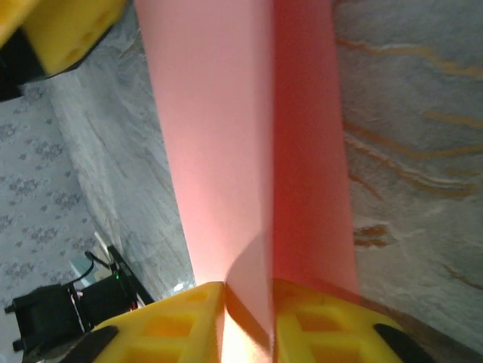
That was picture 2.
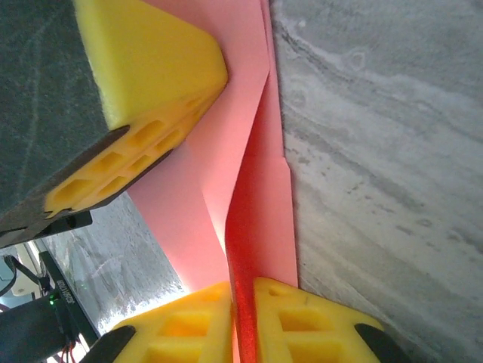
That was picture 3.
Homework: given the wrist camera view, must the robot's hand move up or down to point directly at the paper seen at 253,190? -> up
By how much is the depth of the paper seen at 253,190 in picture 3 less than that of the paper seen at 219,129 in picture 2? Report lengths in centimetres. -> 2.1
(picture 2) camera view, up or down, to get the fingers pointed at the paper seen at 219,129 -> up
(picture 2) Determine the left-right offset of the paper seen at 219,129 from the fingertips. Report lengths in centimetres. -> 0.9 left
